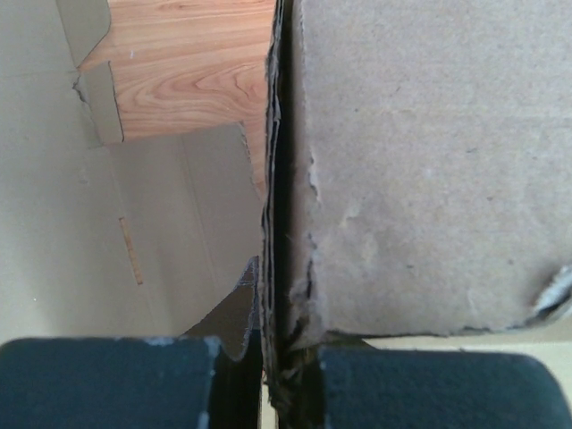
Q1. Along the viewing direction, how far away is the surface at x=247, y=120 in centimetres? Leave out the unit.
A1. 37.4

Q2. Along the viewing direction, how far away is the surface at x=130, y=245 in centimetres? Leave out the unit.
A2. 32.4

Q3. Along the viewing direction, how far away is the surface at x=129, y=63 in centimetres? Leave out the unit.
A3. 31.9

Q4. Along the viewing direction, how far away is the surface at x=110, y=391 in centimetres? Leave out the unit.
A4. 3.0

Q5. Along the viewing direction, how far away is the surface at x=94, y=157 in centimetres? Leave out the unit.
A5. 30.8

